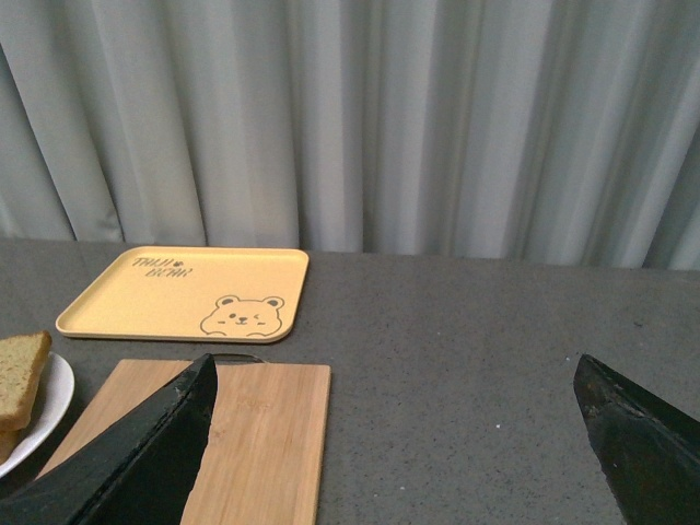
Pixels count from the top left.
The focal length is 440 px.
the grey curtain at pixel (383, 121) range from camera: 66.5 cm
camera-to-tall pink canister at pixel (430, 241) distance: Tall pink canister not found
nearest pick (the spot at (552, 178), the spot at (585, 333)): The spot at (585, 333)
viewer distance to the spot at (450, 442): 41.2 cm
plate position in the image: (49, 410)
